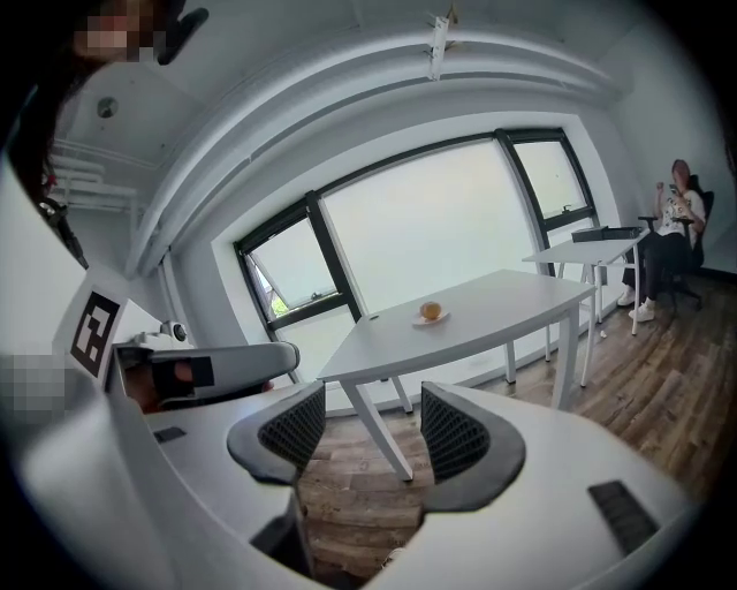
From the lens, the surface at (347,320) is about 1.4 m away.
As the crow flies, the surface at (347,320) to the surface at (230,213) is 1.3 m.
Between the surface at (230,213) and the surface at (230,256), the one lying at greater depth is the surface at (230,256).
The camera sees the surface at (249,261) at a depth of 1.4 m.
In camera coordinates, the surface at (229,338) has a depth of 1.3 m.
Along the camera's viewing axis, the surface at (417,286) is 1.3 m out.
